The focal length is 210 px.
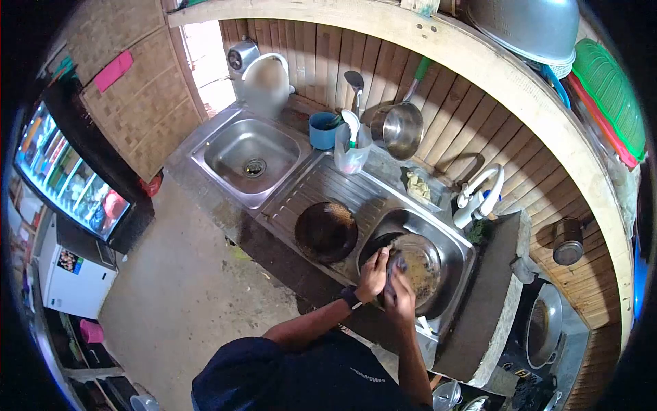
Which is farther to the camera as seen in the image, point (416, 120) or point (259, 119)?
point (259, 119)

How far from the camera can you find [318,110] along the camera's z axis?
823 millimetres

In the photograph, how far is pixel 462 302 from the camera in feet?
1.84

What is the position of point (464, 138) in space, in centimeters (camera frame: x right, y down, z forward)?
(41.0, -22.6, 53.0)

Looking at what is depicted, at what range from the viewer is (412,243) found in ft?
1.63

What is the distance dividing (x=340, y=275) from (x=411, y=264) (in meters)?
0.22

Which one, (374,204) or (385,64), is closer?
(385,64)

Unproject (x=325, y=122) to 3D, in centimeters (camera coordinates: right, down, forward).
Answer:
(-2.3, -33.1, 73.7)

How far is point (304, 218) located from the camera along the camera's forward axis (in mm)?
648

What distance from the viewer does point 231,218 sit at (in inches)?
25.84

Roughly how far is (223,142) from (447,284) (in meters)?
1.14

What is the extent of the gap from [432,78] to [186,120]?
79.91 inches

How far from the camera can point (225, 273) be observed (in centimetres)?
140.6

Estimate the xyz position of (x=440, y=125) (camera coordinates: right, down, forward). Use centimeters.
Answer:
(33.6, -26.6, 55.4)

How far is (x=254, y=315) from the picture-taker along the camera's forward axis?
1.32 metres

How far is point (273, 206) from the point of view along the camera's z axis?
69.6 centimetres

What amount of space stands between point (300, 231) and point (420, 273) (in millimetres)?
367

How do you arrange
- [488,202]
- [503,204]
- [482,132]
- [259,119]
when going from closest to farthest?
[488,202]
[482,132]
[503,204]
[259,119]

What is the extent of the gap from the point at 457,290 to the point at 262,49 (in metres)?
1.24

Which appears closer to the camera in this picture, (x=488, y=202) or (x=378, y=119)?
(x=488, y=202)

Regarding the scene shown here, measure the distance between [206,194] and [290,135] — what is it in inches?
16.56

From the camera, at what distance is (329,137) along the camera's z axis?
0.72 m

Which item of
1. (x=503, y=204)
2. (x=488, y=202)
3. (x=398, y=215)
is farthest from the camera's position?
(x=398, y=215)
